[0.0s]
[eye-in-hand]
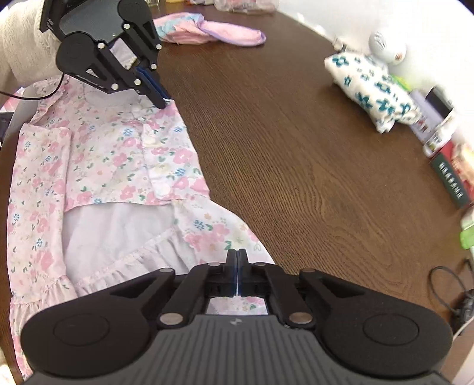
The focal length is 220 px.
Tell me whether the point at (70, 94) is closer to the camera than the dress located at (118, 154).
No
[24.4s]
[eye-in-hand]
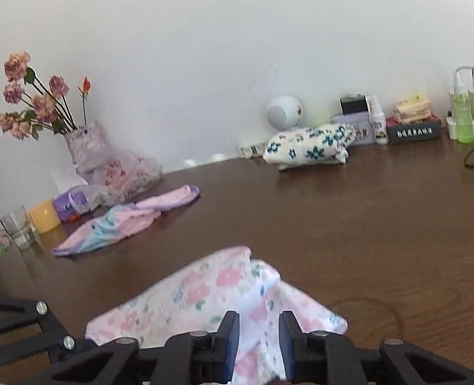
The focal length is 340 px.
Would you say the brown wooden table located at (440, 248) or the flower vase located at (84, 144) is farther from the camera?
flower vase
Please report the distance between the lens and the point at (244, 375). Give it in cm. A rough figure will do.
20
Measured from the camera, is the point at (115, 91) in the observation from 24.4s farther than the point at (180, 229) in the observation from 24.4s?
Yes
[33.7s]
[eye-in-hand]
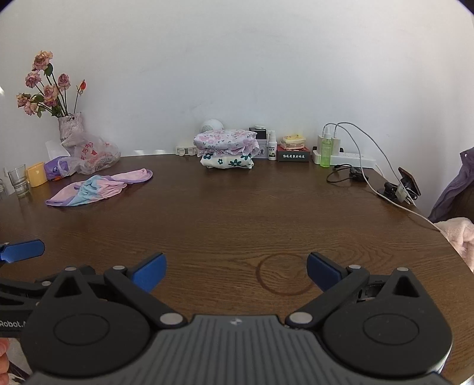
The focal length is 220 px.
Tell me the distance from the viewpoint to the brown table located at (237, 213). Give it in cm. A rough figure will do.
41
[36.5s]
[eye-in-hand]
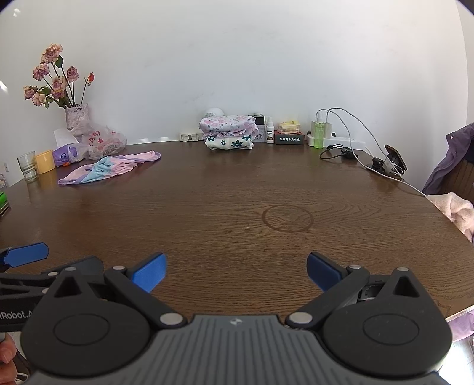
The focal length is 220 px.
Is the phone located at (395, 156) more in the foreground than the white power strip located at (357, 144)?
Yes
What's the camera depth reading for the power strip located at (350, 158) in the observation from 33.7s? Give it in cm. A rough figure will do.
64
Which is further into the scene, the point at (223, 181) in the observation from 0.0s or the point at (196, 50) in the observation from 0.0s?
point at (196, 50) in the observation from 0.0s
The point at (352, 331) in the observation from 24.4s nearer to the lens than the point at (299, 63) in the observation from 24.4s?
Yes
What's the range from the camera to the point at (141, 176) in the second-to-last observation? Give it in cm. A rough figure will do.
58
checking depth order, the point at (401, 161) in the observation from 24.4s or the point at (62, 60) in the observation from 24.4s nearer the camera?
point at (401, 161) in the observation from 24.4s
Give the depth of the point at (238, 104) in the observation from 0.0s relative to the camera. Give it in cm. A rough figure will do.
27
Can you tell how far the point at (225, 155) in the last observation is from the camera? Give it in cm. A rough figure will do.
63
